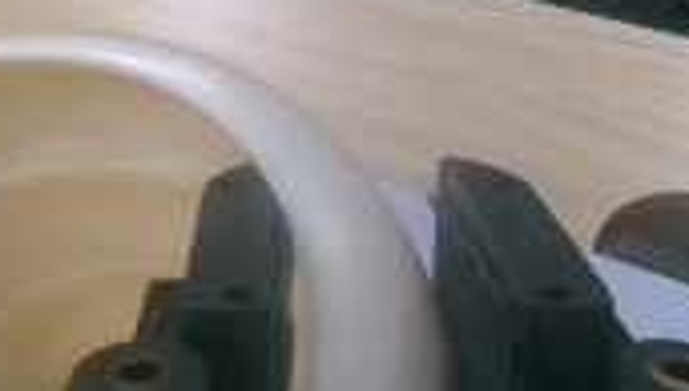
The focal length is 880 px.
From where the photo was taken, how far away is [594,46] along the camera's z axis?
281 mm

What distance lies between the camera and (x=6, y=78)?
6.10 inches

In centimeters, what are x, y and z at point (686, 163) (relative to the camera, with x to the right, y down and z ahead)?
(9.5, -0.9, 25.0)

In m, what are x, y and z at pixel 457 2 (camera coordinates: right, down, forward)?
(0.038, -0.065, 0.298)

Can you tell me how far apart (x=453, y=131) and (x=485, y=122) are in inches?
0.40

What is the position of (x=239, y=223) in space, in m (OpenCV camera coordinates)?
(-0.011, 0.003, 0.092)

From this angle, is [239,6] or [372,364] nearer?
[372,364]

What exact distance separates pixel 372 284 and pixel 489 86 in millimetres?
192

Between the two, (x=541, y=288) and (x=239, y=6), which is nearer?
(x=541, y=288)

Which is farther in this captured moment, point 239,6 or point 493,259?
point 239,6

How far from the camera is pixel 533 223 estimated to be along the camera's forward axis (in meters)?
0.091

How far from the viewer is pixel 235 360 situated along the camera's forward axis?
7.6cm

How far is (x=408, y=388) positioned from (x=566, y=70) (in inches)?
8.21

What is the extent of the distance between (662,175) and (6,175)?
0.569 ft

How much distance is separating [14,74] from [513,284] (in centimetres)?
11.0

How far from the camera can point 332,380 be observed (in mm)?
82

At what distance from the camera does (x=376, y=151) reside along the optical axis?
0.850ft

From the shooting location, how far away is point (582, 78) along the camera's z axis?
0.272m

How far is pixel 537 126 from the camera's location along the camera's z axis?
0.261 metres

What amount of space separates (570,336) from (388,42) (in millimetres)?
221

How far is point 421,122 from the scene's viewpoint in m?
0.265
